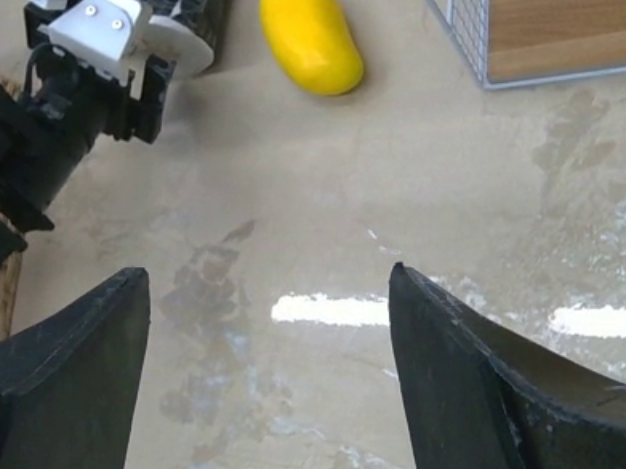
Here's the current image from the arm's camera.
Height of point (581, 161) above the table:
0.0 cm
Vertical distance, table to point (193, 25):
5.8 cm
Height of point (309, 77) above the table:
4.0 cm
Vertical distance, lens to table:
41.1 cm
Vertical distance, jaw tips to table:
28.8 cm
